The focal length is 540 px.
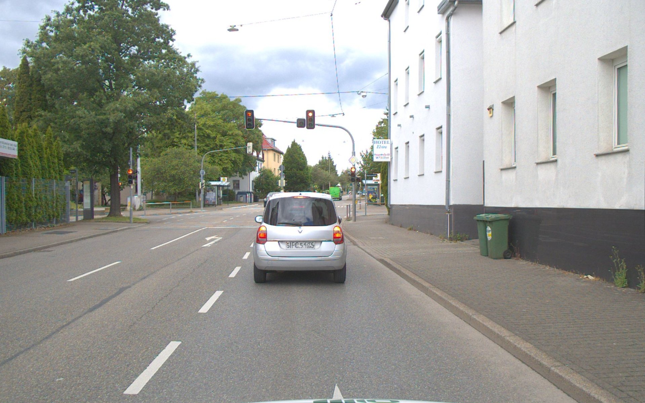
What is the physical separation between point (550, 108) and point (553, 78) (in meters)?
0.77

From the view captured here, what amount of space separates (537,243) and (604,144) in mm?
2842

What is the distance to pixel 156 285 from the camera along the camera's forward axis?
9.33 m

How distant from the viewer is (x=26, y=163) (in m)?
22.8

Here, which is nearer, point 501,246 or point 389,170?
point 501,246

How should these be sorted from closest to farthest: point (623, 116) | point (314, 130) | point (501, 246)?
1. point (623, 116)
2. point (501, 246)
3. point (314, 130)

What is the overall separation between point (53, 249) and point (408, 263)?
1201cm

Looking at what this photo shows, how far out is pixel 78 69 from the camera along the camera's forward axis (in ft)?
100.0

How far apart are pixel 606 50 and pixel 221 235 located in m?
15.5

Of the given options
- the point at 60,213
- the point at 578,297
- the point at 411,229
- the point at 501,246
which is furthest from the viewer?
the point at 60,213

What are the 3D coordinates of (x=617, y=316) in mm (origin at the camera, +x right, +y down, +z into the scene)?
(3444, 1273, 6303)

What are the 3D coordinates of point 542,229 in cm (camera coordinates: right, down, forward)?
(437, 54, 1075)

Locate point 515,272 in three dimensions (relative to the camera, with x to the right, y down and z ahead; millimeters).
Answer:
(3472, 1218, 9728)

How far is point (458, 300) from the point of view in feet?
24.5

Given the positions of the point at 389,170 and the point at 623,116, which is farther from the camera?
the point at 389,170

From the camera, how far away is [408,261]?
1188 cm

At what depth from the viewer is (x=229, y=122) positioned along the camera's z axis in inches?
3005

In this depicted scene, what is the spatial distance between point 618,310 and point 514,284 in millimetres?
2017

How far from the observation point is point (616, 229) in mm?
8323

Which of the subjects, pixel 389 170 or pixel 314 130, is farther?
pixel 314 130

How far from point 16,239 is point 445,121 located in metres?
15.3

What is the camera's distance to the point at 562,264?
1002cm

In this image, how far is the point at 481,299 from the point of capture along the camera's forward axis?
7545 millimetres
